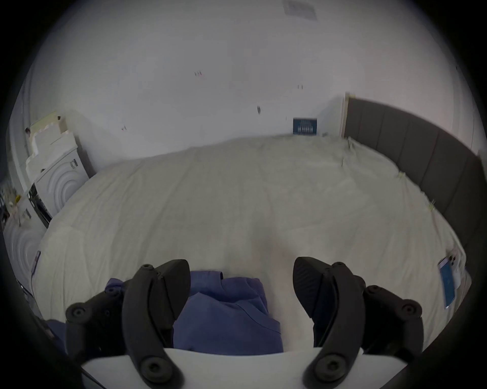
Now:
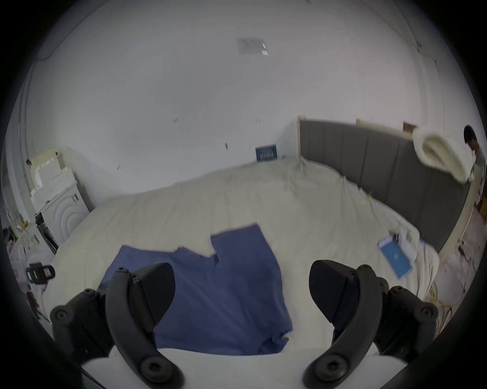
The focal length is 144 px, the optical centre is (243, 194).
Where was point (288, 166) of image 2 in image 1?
[335, 145]
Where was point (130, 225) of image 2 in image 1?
[122, 198]
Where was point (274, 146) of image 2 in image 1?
[314, 120]
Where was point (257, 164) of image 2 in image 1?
[294, 137]
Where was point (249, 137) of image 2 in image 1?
[287, 103]
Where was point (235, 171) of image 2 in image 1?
[267, 141]
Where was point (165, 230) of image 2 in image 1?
[164, 211]
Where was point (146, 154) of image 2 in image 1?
[156, 112]
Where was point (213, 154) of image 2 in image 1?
[241, 117]
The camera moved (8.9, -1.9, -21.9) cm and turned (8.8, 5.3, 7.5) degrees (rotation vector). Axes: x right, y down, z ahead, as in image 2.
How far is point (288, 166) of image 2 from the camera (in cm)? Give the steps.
In image 1: (335, 145)
Lens distortion: too large to triangulate
Depth by eye: about 94.4 cm
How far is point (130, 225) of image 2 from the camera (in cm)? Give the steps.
In image 1: (122, 198)
Lens distortion: too large to triangulate
Depth by eye: about 61.8 cm
